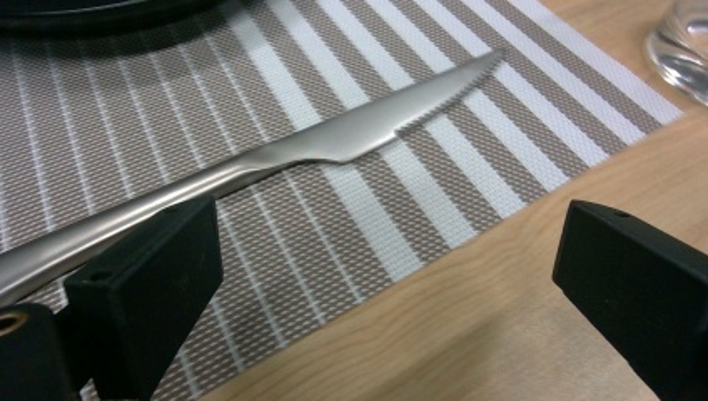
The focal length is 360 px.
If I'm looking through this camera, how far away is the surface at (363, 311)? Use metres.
~0.109 m.
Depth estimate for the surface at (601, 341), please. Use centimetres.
~10.8 cm.
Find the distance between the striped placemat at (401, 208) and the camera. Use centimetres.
~12.7 cm.
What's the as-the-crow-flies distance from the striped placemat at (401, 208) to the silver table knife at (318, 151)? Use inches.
~1.4 in.
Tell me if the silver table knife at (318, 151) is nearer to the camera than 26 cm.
Yes.
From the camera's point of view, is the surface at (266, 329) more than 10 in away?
No.
